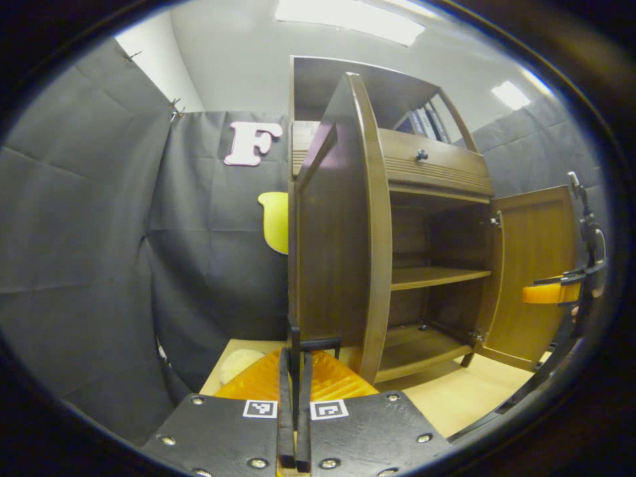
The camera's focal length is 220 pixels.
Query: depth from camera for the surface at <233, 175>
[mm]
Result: 933
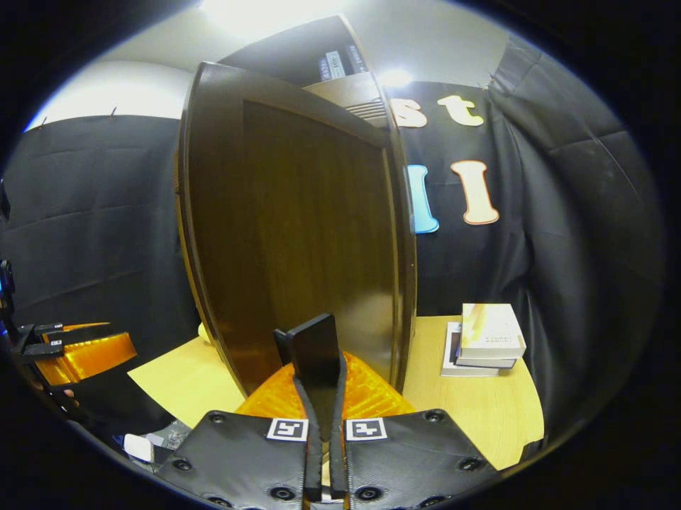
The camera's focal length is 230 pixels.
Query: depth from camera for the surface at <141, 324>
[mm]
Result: 270
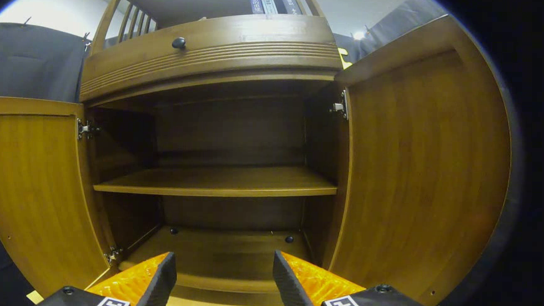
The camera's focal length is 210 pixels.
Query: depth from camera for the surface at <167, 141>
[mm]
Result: 649
